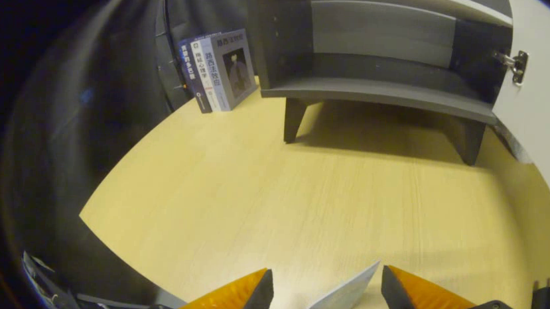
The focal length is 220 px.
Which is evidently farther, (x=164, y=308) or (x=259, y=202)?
(x=259, y=202)

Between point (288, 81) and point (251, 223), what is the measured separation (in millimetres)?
249

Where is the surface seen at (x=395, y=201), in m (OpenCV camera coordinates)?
(0.155, 0.067, 0.245)

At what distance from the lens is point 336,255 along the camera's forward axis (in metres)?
0.209

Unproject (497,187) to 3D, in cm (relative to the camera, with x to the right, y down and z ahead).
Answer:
(34.4, 4.2, 20.3)

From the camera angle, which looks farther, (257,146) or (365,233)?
(257,146)

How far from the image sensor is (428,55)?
0.395 m

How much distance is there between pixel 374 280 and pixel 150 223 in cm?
36.7

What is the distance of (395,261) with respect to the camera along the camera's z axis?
18.1 cm

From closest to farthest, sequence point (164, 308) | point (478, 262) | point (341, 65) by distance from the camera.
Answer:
point (164, 308) → point (478, 262) → point (341, 65)

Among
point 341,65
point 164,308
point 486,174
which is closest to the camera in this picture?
point 164,308

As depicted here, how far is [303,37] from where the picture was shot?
42.0 centimetres

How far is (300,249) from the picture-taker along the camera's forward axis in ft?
0.747

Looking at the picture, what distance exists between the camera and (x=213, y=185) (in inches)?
14.05

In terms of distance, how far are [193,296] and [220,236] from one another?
0.340ft

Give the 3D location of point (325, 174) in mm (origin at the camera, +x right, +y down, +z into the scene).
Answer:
(74, 33, 314)

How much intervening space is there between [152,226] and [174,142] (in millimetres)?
274

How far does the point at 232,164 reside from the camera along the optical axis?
1.274 feet

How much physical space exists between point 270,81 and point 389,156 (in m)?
0.228

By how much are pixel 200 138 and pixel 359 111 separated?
0.364 meters

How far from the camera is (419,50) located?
0.400 metres

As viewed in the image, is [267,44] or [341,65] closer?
[267,44]

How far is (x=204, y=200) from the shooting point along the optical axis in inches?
13.16
